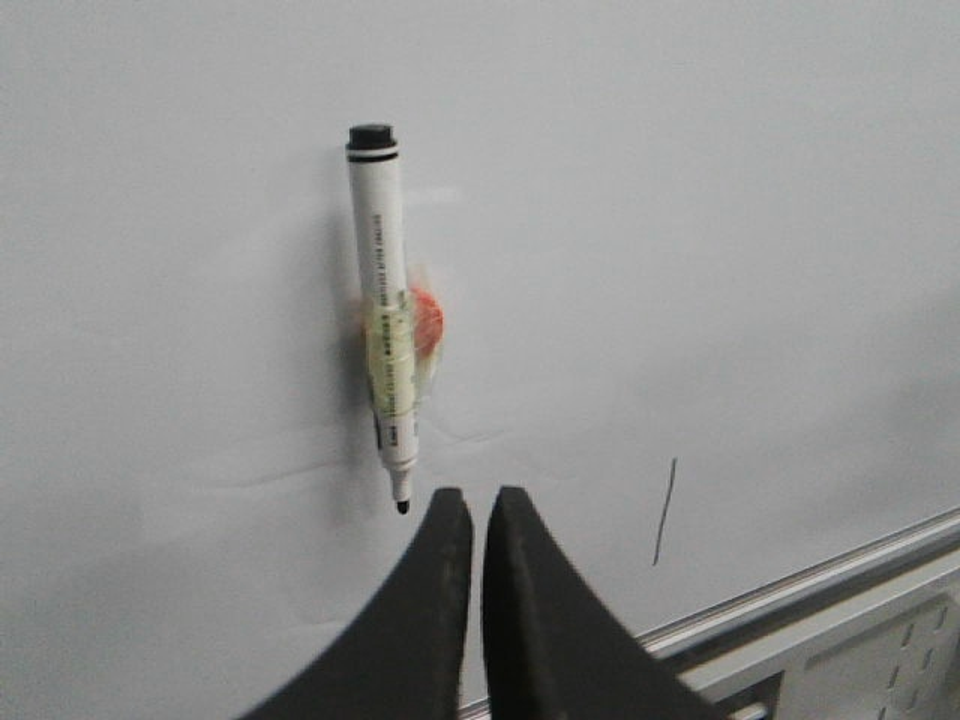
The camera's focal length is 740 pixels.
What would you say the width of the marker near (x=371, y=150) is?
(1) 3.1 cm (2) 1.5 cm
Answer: 2
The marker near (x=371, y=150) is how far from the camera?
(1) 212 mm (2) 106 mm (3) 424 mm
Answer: 1
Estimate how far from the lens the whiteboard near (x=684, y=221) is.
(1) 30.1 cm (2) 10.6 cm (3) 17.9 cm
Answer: 1
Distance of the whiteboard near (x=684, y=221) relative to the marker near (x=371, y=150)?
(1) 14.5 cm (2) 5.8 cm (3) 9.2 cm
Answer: 1
